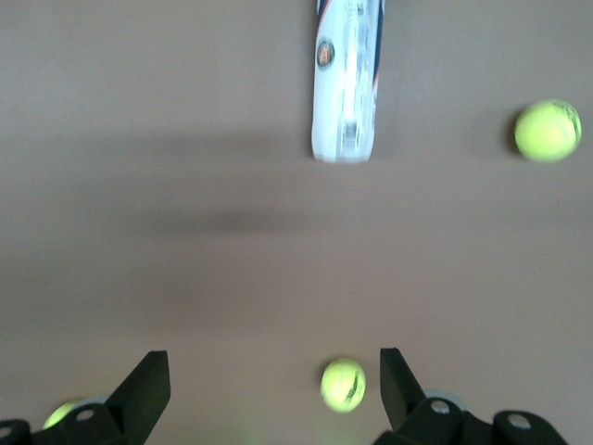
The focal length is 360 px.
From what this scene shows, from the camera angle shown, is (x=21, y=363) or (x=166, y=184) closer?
(x=166, y=184)

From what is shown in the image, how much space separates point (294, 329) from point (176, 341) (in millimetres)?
191

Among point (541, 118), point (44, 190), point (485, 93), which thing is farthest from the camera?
point (44, 190)

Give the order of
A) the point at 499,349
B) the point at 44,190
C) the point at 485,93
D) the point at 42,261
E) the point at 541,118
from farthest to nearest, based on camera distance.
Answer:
1. the point at 499,349
2. the point at 42,261
3. the point at 44,190
4. the point at 485,93
5. the point at 541,118

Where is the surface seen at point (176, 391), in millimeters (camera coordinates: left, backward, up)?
(209, -607, -286)

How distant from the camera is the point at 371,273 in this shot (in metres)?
0.53

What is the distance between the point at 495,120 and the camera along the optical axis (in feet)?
1.51

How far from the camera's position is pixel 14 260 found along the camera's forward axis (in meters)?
0.53

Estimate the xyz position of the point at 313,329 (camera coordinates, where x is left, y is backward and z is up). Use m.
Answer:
(-0.023, -0.565, -0.166)

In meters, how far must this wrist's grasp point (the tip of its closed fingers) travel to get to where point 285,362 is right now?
0.45

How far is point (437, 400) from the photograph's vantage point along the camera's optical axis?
0.11 m

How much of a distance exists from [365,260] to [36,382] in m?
0.59

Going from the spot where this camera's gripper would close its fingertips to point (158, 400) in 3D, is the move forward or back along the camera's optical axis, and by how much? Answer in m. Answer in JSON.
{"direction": "back", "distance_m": 0.026}

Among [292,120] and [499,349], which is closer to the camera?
[292,120]

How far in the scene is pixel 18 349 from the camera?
1.916 ft

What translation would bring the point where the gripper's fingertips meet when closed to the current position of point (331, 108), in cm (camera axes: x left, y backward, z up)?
(-4.7, -24.0, 19.0)

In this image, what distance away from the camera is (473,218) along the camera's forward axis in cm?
50.3

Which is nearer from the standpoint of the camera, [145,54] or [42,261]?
[145,54]

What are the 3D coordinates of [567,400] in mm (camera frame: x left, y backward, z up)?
(-456, -604, -299)

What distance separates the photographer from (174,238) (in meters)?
0.52

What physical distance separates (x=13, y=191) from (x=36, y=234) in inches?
2.60

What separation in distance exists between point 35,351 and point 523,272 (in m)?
0.78

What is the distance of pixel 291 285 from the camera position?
54.0cm

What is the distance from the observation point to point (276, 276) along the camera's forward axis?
536 millimetres

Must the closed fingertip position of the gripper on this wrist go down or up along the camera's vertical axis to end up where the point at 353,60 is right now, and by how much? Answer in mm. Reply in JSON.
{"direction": "up", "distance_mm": 235}

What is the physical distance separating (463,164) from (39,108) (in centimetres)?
56.4

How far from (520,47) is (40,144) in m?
0.63
